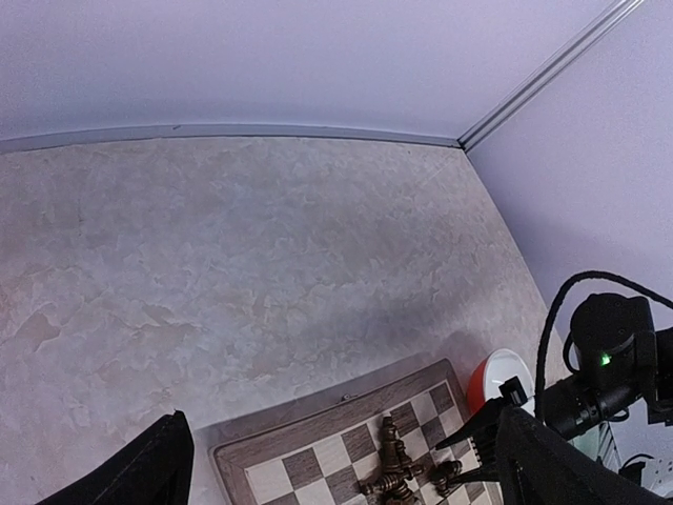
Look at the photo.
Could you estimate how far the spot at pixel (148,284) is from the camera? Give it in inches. 12.0 in
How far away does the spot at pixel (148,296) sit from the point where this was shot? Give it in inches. 11.8 in
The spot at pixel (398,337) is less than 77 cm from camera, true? Yes
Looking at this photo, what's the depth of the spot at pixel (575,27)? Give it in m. 0.519 m
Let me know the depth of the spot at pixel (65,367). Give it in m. 0.233 m
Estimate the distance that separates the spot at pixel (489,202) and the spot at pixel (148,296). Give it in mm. 650 mm
